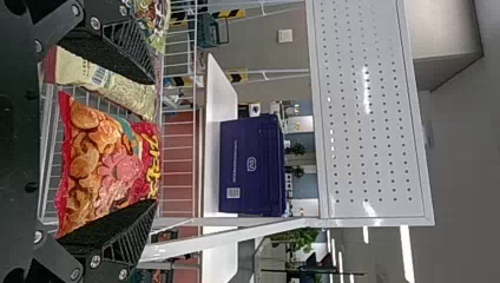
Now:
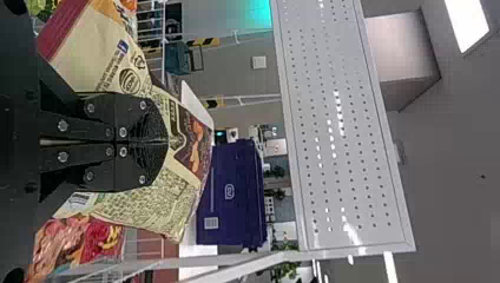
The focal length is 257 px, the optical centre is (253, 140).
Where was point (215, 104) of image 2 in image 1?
[239, 78]
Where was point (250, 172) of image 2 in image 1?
[272, 147]
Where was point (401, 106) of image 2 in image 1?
[434, 86]
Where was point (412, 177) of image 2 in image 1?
[438, 160]
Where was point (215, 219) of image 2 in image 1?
[237, 190]
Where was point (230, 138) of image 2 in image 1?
[252, 113]
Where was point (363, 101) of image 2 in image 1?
[394, 78]
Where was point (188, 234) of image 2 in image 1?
[210, 201]
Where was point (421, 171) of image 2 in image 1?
[449, 155]
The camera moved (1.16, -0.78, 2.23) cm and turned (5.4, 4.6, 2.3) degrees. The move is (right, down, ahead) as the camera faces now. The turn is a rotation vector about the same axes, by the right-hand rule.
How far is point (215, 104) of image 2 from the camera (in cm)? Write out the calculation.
In image 1: (239, 78)
Lens distortion: small
With the camera's turn undone = (239, 78) rotated by (-5.4, -4.6, -2.3) degrees = (217, 104)
Parallax in x = 217 - 215 = 2 px, too small to triangulate
Estimated depth ≈ 238.6 cm
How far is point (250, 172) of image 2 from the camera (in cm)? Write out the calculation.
In image 1: (272, 147)
Lens distortion: small
With the camera's turn undone = (272, 147) rotated by (-5.4, -4.6, -2.3) degrees = (252, 171)
Parallax in x = 252 - 250 = 2 px, too small to triangulate
Estimated depth ≈ 130.0 cm
